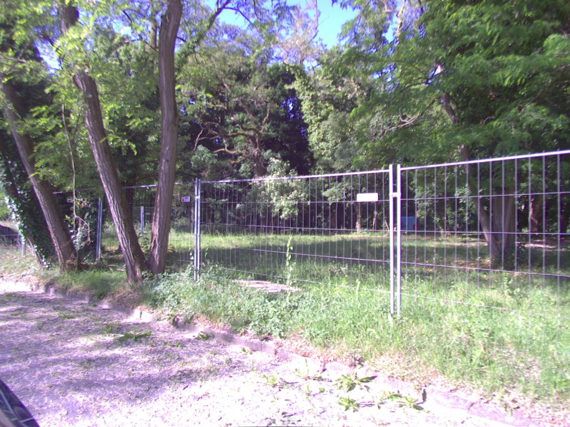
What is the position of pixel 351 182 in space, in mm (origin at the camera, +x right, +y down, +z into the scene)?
(4913, -2262, 26419)

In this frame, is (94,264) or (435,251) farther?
(435,251)

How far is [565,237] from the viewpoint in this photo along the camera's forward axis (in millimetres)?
20183

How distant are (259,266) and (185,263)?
1.99m

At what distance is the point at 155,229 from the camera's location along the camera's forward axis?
623 centimetres

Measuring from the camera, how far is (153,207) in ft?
20.3

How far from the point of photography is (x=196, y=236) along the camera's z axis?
243 inches

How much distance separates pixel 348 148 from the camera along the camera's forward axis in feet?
73.3

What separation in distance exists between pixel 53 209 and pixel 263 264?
5.02 meters

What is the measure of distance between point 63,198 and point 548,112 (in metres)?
11.5

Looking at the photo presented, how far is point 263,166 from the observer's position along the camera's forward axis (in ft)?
93.9

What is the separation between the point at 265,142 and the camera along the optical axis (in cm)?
3483

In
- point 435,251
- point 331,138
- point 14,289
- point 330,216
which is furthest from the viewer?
point 330,216

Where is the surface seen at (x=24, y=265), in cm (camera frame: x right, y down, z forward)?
(-640, 124, 863)

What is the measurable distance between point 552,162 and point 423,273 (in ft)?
12.9

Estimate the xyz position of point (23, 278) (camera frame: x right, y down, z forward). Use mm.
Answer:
(-6006, 1441, 8070)

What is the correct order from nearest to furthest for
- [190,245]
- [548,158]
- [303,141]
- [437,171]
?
[190,245] < [548,158] < [437,171] < [303,141]

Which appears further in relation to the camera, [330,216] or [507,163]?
[330,216]

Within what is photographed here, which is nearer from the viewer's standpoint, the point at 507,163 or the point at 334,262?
the point at 507,163

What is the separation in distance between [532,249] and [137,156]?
10.8 m

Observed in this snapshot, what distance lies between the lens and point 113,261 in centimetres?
899

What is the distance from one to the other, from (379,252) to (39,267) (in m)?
9.86

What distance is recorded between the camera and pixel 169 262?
6609 mm
